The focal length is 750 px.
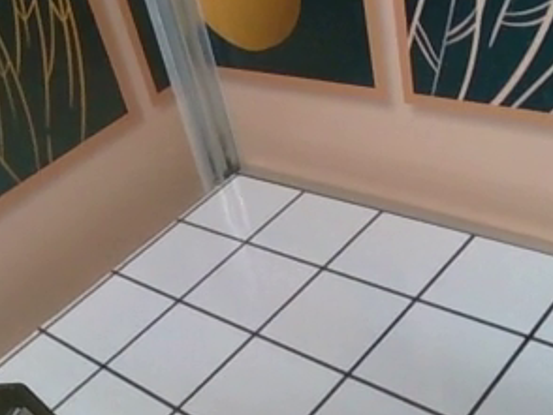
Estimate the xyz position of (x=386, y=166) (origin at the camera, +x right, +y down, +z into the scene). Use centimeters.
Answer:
(11.0, -4.0, 78.1)

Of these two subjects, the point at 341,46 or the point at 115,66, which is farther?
the point at 115,66

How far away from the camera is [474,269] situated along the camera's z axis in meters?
0.661

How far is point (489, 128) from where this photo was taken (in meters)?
0.676

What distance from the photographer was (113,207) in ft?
2.757

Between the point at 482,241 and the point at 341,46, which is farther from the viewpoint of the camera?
the point at 341,46

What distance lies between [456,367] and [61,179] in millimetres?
450

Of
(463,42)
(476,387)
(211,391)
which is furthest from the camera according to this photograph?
(463,42)

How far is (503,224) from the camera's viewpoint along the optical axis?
0.706 meters

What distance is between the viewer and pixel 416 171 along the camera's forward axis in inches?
29.81

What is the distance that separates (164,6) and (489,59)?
0.360 meters

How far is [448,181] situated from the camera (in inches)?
28.97

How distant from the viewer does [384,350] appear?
1.974 feet

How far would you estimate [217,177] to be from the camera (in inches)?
36.89

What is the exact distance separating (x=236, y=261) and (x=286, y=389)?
0.621 feet

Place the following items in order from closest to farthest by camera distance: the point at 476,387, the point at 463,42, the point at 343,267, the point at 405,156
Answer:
the point at 476,387 < the point at 463,42 < the point at 343,267 < the point at 405,156

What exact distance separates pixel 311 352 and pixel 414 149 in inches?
9.47

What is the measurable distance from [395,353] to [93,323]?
297 mm

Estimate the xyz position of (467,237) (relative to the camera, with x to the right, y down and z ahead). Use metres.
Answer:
(0.174, 0.029, 0.701)

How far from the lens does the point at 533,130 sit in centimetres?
65.0

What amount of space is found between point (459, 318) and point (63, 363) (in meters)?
0.356

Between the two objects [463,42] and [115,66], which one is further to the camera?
[115,66]

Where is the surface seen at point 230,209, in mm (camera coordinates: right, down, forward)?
(-52, 3, 826)
